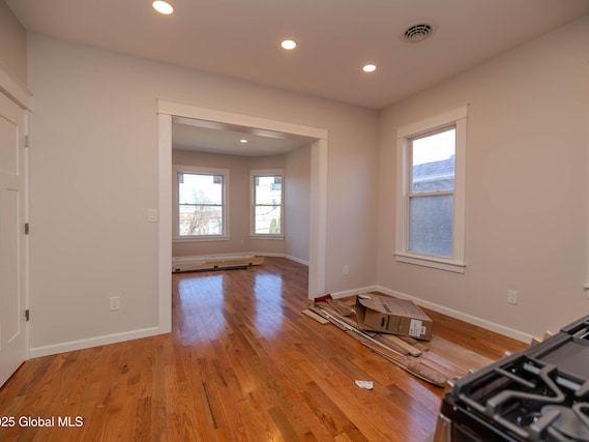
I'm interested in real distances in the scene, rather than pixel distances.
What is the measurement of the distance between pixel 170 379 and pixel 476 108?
3.78 metres

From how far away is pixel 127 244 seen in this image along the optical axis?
2.73 metres

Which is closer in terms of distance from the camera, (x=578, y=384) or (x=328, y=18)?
(x=578, y=384)

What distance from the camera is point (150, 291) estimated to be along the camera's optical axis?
9.23ft

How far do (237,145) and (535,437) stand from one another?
21.2 feet

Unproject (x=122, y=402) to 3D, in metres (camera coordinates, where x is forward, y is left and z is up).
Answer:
(1.85, 1.10, -1.17)

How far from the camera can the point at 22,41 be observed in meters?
2.33

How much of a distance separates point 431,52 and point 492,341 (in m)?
2.80

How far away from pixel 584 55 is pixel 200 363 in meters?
3.94

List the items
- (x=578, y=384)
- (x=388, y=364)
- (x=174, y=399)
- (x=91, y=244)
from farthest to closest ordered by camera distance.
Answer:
1. (x=91, y=244)
2. (x=388, y=364)
3. (x=174, y=399)
4. (x=578, y=384)

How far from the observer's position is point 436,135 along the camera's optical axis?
339 centimetres

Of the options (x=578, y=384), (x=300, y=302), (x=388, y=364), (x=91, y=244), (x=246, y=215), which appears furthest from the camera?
(x=246, y=215)

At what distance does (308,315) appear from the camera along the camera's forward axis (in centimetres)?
326

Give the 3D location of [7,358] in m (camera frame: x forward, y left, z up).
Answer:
(2.10, 2.05, -0.99)

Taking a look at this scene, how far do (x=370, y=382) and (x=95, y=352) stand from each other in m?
2.33

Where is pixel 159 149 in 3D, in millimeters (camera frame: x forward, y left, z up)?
(2805, 1318, 703)

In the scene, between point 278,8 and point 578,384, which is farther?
point 278,8

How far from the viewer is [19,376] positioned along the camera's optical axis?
7.05 ft

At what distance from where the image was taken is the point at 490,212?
2.75m

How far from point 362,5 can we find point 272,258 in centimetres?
593

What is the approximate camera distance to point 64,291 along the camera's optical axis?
2.53m

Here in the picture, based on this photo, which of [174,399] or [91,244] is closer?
[174,399]

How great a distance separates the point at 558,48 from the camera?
2.22 meters
